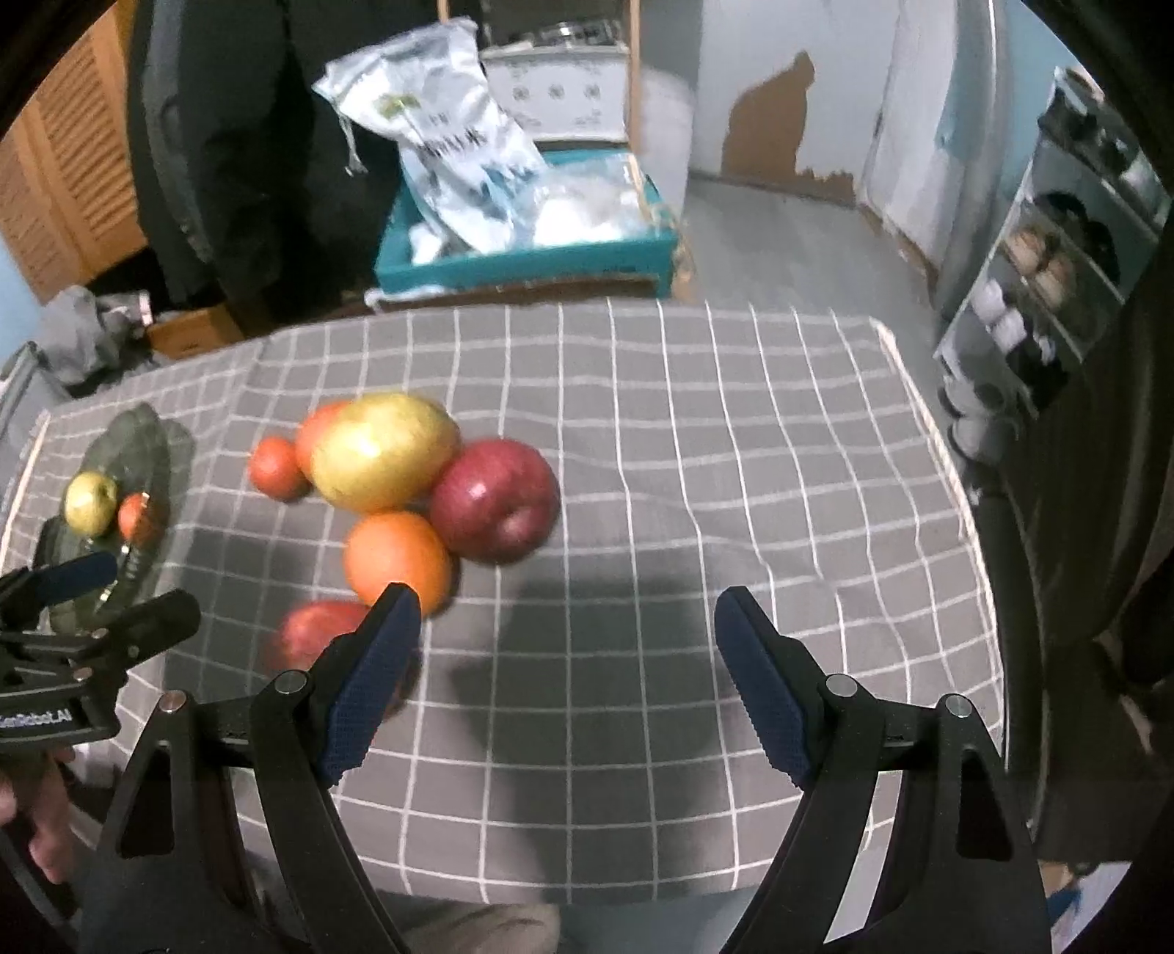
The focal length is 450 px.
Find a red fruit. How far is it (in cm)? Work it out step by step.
Location: (495, 501)
Endpoints: (450, 549), (541, 457)
Apparent span = √((541 − 450)² + (549 − 457)²) = 129 px
Actual span ≈ 6.9 cm
Depth = focal length × actual span ÷ apparent span = 450 × 6.9 ÷ 129 = 24.1 cm
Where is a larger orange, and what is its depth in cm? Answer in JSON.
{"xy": [389, 548], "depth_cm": 21.4}
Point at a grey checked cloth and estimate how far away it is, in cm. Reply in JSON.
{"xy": [572, 750], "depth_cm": 20.0}
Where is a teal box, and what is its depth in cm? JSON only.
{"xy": [650, 253], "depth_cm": 46.1}
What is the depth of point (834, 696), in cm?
6.6
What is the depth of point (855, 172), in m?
1.156
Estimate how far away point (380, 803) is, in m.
0.174
